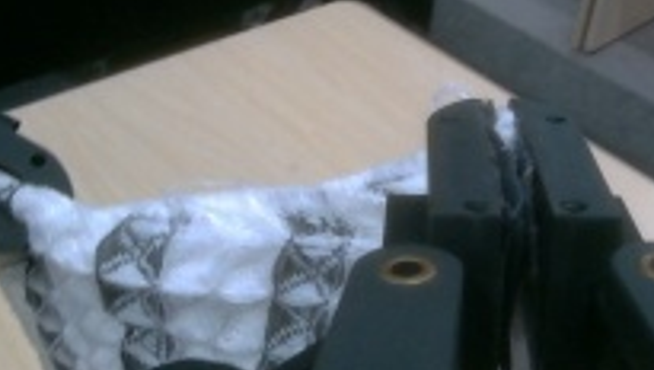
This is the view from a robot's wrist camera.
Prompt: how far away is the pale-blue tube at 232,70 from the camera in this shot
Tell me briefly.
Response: I can't see the pale-blue tube here.

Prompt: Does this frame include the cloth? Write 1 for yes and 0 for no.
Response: 1

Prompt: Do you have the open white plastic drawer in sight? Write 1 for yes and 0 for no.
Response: 0

